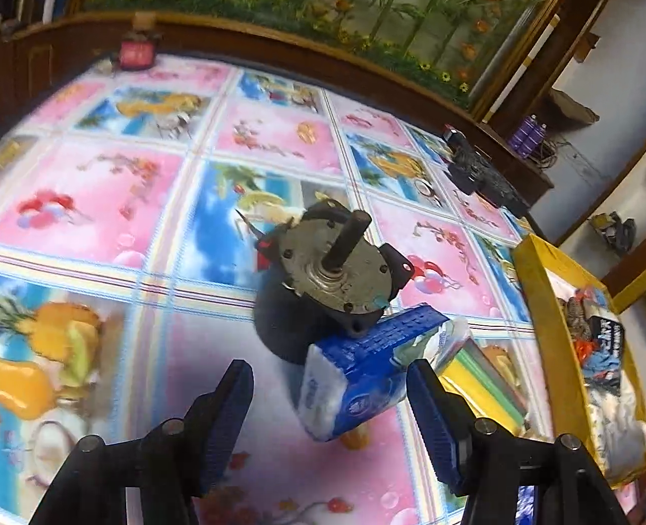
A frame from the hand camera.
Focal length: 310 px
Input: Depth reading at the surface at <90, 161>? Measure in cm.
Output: 18.9 cm
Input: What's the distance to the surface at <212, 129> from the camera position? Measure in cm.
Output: 27.5 cm
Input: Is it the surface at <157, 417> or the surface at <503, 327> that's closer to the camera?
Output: the surface at <157, 417>
